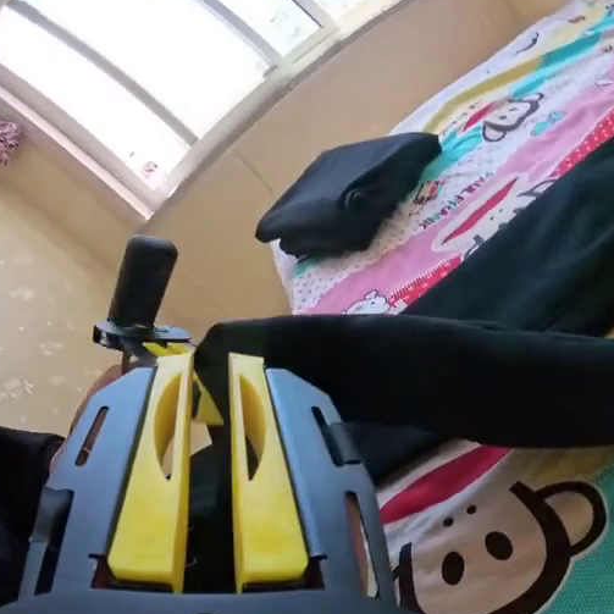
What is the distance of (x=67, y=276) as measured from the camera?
1.225 m

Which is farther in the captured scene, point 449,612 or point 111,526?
point 449,612

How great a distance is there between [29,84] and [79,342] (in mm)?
1367

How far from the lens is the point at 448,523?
0.256 meters

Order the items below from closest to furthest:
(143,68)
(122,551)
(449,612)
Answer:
(122,551)
(449,612)
(143,68)

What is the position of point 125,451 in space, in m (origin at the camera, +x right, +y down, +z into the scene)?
(-0.042, 0.034, 0.068)

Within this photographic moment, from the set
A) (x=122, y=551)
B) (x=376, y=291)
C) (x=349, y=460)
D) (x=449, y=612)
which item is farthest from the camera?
(x=376, y=291)

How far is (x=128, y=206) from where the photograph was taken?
1.409 m

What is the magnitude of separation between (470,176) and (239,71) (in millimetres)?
1306

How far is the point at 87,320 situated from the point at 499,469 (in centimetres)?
139.4

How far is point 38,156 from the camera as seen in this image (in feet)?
3.886

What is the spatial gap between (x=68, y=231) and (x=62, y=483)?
176.6 cm

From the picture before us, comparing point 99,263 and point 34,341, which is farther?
point 99,263

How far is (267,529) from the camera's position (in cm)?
6.0

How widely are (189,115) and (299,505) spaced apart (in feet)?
5.876

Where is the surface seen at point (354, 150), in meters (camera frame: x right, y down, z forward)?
(0.134, -0.387, 0.837)

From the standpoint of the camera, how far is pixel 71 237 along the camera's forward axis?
1.400 m

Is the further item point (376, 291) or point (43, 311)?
point (43, 311)

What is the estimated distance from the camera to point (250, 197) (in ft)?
4.869

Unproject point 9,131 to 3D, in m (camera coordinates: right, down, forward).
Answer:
(-1.210, -0.866, 1.032)

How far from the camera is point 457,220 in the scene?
576 mm

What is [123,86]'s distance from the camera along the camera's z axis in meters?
1.314

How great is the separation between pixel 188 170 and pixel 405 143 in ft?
3.423
